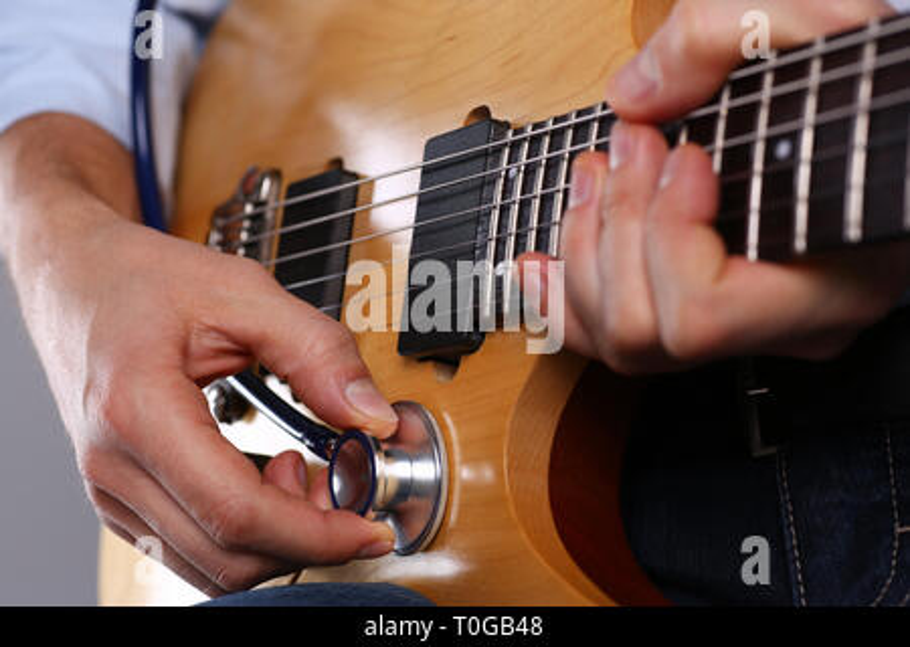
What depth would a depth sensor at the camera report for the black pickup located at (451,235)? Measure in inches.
Looking through the camera, the black pickup located at (451,235) is about 19.1 inches away.
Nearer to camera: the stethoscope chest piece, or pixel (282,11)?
Between the stethoscope chest piece and pixel (282,11), the one closer to the camera is the stethoscope chest piece.
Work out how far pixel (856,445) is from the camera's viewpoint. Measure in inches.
Pixel (856,445) appears at a camera distance of 17.6 inches.
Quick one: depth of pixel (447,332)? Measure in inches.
Pixel (447,332) lies at roughly 18.9 inches from the camera.
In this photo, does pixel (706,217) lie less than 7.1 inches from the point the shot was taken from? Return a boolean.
false
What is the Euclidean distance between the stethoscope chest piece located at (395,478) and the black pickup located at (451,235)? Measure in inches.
The vector from the stethoscope chest piece located at (395,478) to the black pickup located at (451,235) has a length of 3.2 inches.
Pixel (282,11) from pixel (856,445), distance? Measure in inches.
distance from pixel (282,11) to pixel (856,445) is roughly 12.6 inches
